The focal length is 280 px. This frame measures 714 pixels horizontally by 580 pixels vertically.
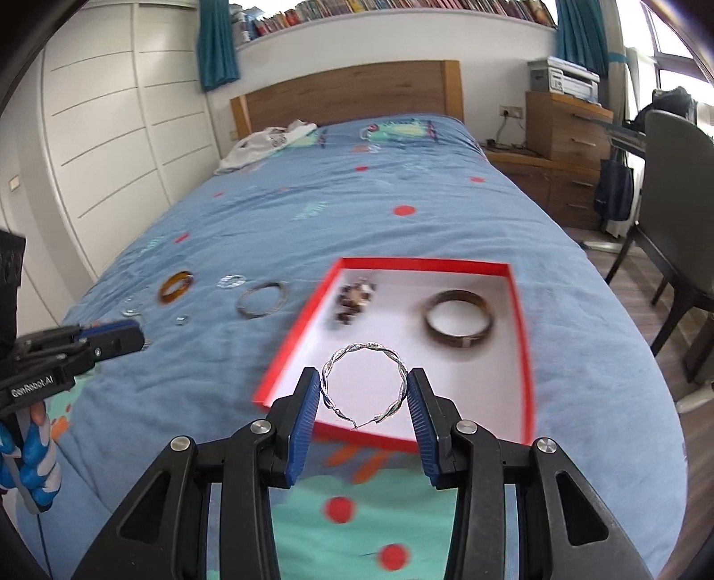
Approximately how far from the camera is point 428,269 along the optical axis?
0.306 meters

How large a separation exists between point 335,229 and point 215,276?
0.725ft

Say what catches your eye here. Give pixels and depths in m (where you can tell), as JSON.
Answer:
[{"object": "thin silver bangle", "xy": [262, 299]}, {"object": "amber bangle", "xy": [175, 287]}, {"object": "clear ring", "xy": [231, 281]}, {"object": "twisted silver bracelet", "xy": [364, 384]}, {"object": "white wardrobe", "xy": [107, 134]}, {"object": "wooden headboard", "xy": [353, 94], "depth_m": 1.361}]

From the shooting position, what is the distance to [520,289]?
28.8cm

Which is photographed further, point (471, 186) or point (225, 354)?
point (471, 186)

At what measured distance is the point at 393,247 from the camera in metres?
0.395

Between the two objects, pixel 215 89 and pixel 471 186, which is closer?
pixel 471 186

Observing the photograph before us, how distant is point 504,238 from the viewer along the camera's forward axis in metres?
0.375

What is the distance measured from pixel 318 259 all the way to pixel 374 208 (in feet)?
0.658

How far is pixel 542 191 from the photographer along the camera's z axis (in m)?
1.264

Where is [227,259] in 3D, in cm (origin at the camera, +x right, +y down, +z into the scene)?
(-24.0, -7.9, 44.1)

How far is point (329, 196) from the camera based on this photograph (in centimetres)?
61.4

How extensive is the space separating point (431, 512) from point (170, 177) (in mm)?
1961

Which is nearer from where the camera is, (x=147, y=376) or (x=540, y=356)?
(x=540, y=356)

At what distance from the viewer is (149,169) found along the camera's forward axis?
3.615ft

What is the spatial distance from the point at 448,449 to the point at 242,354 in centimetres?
25.7

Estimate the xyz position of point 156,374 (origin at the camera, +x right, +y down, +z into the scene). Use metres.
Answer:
(-0.264, 0.089, 0.271)

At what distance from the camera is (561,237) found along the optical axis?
387mm
